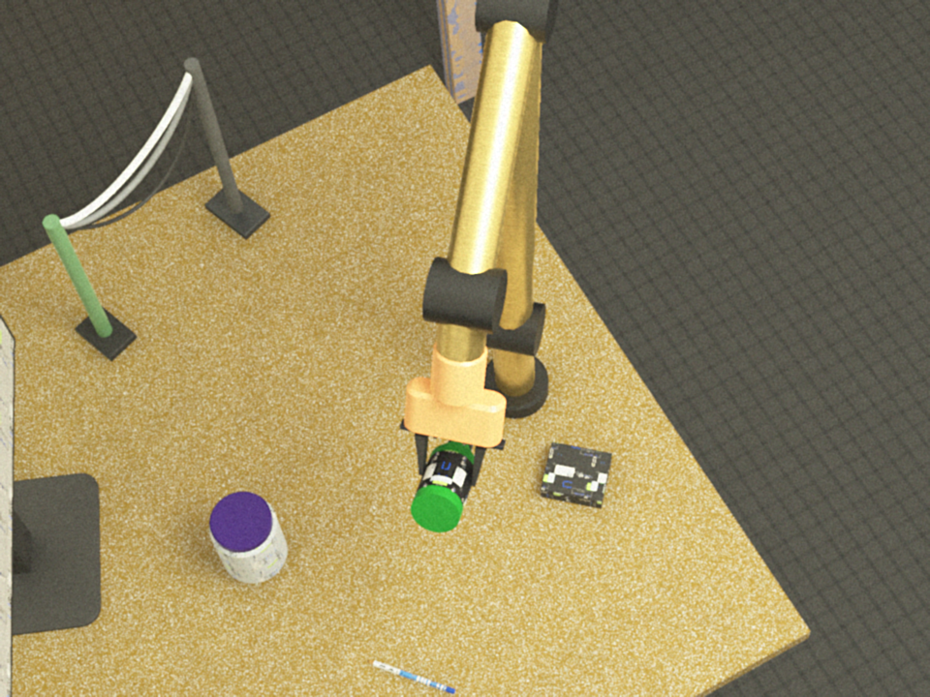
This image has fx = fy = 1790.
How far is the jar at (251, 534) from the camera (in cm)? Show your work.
Real size ≈ 8.6 cm
Edge pixels: (217, 551), (278, 522)
Apparent size = √((278 - 217)² + (551 - 522)²) = 68 px
Distance from the camera = focal length · real size / apparent size = 1790 · 8.6 / 68 = 226.4 cm
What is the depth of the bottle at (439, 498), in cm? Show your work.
Real size ≈ 10.9 cm
Edge pixels: (428, 529), (461, 442)
Apparent size = √((461 - 428)² + (529 - 442)²) = 93 px
Distance from the camera = focal length · real size / apparent size = 1790 · 10.9 / 93 = 209.8 cm
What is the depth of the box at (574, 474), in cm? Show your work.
Real size ≈ 8.2 cm
Edge pixels: (545, 468), (606, 481)
Apparent size = √((606 - 545)² + (481 - 468)²) = 62 px
Distance from the camera = focal length · real size / apparent size = 1790 · 8.2 / 62 = 236.7 cm
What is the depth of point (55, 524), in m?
2.411
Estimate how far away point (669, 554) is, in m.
2.354
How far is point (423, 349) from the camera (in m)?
2.515
